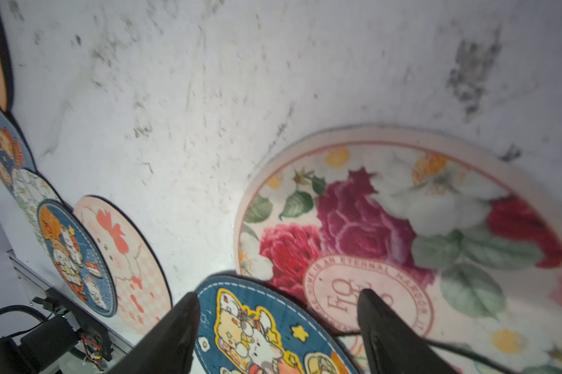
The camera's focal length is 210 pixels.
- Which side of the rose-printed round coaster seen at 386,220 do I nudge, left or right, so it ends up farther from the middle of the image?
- left
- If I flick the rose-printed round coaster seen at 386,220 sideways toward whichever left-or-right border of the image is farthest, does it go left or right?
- left
